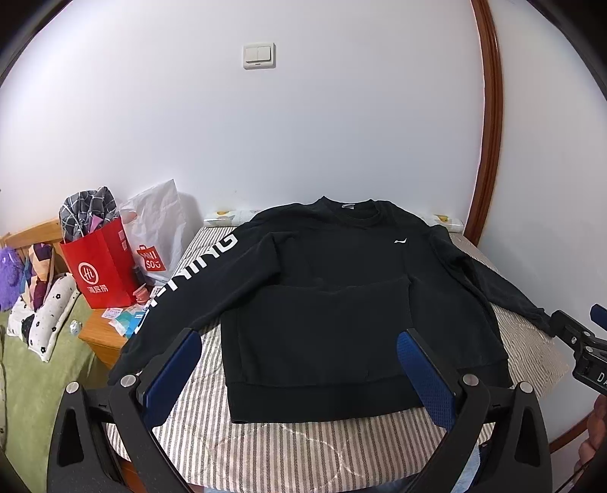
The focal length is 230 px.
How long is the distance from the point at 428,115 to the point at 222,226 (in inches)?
26.49

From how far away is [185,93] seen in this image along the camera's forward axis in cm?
46.3

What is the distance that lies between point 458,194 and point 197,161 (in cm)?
82.0

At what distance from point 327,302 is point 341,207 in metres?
0.340

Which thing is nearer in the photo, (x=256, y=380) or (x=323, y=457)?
(x=323, y=457)

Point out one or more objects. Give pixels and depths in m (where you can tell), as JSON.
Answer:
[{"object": "striped table", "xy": [304, 448], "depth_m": 0.189}, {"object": "wooden nightstand", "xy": [103, 338]}, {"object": "white bag", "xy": [159, 231], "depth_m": 0.551}, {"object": "red paper bag", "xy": [101, 265], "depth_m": 0.477}, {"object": "black sweatshirt", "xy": [333, 303], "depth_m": 0.374}]

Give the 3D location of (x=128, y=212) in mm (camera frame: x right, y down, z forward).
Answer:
(-456, -131, 483)

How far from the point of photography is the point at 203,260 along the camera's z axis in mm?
493

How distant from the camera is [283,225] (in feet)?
1.954

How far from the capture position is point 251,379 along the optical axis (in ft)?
0.859

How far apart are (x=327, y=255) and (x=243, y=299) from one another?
0.676ft

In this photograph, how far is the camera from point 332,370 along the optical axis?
0.268 metres

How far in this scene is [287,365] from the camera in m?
0.278

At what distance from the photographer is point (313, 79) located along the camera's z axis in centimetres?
46.3

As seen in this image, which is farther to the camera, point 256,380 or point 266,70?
point 266,70

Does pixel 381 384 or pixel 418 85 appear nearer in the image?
pixel 381 384

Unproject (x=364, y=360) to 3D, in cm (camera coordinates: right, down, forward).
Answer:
(8.7, 13.1, 27.9)

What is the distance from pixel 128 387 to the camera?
5.4cm
